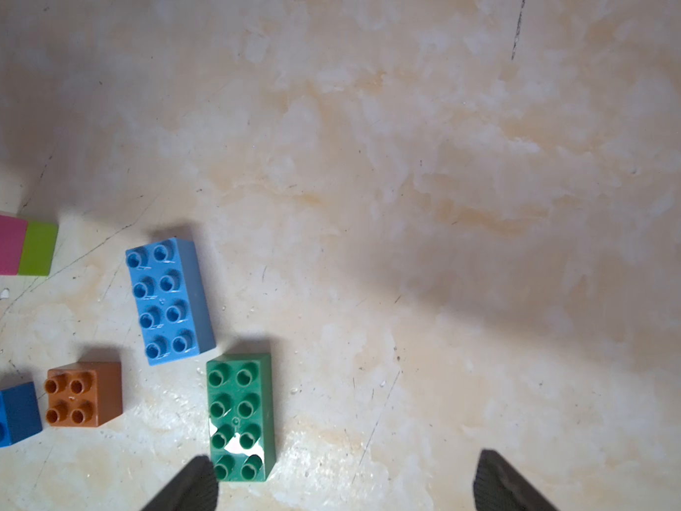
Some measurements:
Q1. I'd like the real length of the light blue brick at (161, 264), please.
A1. 0.06 metres

